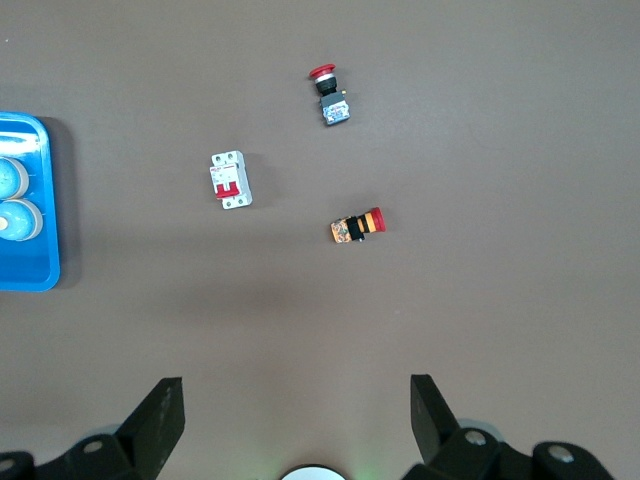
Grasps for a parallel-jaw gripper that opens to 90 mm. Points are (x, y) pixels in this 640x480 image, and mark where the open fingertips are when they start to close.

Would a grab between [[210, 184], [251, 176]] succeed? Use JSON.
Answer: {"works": true}

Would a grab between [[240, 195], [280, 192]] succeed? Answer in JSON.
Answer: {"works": false, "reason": "finger_hits_object"}

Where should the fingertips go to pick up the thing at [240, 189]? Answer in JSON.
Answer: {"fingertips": [[211, 184], [250, 176]]}

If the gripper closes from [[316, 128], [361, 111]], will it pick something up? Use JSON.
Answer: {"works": true}

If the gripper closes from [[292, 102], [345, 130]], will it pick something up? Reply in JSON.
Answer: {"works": false, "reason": "slips"}

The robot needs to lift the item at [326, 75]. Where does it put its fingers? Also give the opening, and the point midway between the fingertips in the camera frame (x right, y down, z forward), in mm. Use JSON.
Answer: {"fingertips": [[313, 103], [349, 89]], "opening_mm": 56, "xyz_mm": [13, -208, 554]}

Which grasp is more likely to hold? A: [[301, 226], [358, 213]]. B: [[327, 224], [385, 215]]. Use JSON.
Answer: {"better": "B", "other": "finger_hits_object"}

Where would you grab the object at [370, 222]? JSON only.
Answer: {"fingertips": [[351, 208], [364, 244]]}

